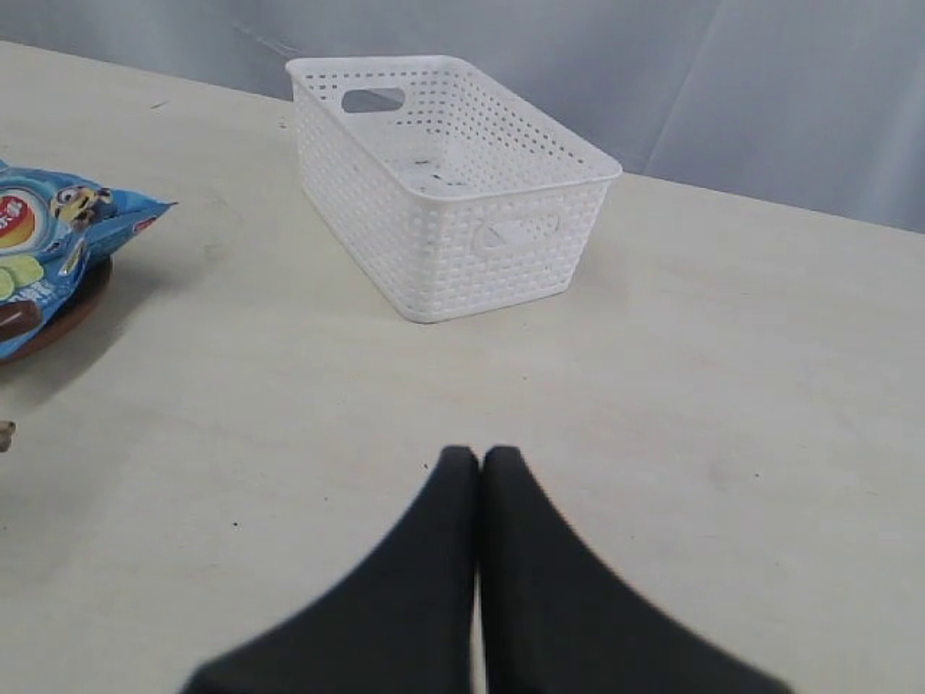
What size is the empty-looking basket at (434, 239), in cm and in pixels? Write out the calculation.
Real size ≈ 22.7 cm
Edges: (293, 95), (571, 278)
Apparent size = √((571 - 293)² + (278 - 95)²) = 333 px
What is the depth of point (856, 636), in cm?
30.6
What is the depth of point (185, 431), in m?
0.337
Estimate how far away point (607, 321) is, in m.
0.466
